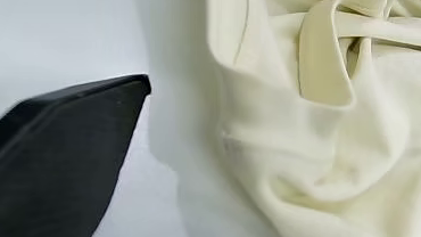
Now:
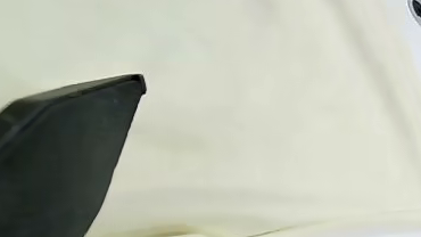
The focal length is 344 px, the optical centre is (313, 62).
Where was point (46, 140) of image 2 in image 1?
on the gripper
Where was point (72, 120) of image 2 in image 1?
on the gripper
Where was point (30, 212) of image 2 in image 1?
on the gripper
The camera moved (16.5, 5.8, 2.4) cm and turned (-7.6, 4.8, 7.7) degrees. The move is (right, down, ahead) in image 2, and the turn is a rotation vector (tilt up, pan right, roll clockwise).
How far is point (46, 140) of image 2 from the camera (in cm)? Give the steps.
Match in image 1: it moves with the camera, so can't triangulate
Depth ≈ 6.0 cm
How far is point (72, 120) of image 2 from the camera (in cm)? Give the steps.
Match in image 1: it moves with the camera, so can't triangulate
Depth ≈ 6.8 cm
